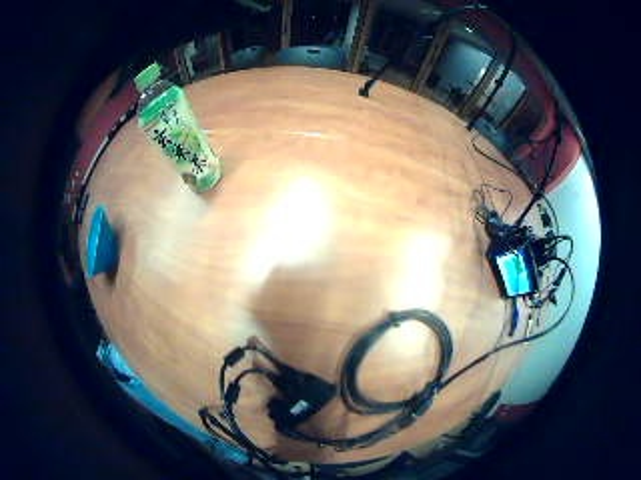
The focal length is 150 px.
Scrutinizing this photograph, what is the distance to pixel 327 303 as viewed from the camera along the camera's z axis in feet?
0.482

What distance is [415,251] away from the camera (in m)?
0.175

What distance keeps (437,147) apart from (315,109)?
11.64 inches

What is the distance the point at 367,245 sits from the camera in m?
0.173

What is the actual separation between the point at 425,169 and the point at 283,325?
0.324 meters

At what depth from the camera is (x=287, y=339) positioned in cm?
13.0

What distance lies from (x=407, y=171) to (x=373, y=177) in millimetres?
71

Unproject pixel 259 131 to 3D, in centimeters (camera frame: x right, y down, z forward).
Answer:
(-12.6, -19.3, 24.1)

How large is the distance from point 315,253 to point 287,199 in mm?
78

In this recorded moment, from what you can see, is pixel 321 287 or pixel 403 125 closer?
pixel 321 287

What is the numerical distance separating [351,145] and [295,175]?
0.382 ft

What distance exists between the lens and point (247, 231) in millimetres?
168

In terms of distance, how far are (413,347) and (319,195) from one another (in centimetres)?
22.4

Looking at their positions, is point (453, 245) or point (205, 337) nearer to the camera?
point (205, 337)

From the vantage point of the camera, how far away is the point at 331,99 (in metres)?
0.307

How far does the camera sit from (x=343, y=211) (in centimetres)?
18.7

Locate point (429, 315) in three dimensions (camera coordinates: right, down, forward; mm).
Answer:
(127, 103, 145)

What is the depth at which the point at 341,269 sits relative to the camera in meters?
0.161

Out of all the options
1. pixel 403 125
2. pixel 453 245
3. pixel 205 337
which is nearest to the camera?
pixel 205 337

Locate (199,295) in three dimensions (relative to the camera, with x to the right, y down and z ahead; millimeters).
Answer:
(-147, 75, 134)

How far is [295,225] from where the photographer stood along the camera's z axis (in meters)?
0.175

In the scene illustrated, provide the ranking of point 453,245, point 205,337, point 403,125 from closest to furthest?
point 205,337 → point 453,245 → point 403,125
